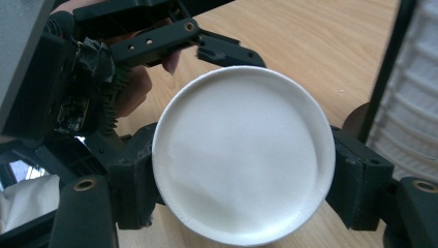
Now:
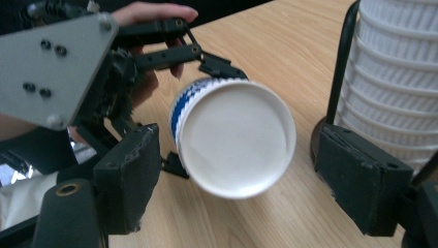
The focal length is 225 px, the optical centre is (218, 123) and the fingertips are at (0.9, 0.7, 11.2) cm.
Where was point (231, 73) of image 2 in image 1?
[242, 57]
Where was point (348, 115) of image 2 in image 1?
[398, 109]
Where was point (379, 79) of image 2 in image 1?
out of view
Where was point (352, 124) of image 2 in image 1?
[402, 120]
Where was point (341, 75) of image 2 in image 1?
[392, 59]
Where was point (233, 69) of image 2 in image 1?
[244, 51]
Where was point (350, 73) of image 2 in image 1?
[407, 55]
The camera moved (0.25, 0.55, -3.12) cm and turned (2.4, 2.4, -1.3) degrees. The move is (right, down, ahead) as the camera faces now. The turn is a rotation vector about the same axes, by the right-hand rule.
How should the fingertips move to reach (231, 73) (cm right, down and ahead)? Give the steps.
Match in image 1: (242, 57)
Lens distortion: small
Without the rotation = (242, 57) rotated by (-2.4, -2.4, 1.3) degrees = (234, 68)
Shift in y = 68 - 73 = -5 px, too small to triangulate
Depth by eye ~ 17.2 cm
Right of the camera = (x - centre x) * depth / focal length = (231 - 218) * 17.2 / 225 = 1.0 cm
Down from the camera = (y - centre y) * depth / focal length = (73 - 123) * 17.2 / 225 = -3.8 cm
From the fingertips = (right, down, depth) - fingertips = (1.0, -3.8, 17.2) - (0.9, 0.7, 11.2) = (0.1, -4.5, 6.0) cm
Would the fingertips close on that exact spot? no
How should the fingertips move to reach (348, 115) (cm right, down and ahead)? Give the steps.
Match in image 1: (398, 109)
Lens distortion: small
Without the rotation = (398, 109) rotated by (-2.4, -2.4, 1.3) degrees = (383, 123)
Shift in x = 383 - 348 = 35 px
Pixels from centre = 383 - 218 = 165 px
Depth = (focal length * move right - pixels from centre * move ahead) / shift = (225 * 0.25 - 165 * (-3.12)) / 35 = (56.25 - (-514.8)) / 35 = 571.05 / 35 = 16.3 cm
Right of the camera = (x - centre x) * depth / focal length = (348 - 218) * 16.3 / 225 = 9.4 cm
Down from the camera = (y - centre y) * depth / focal length = (115 - 123) * 16.3 / 225 = -0.6 cm
From the fingertips = (right, down, depth) - fingertips = (9.4, -0.6, 16.3) - (0.9, 0.7, 11.2) = (8.5, -1.3, 5.1) cm
Would the fingertips close on that exact spot? no
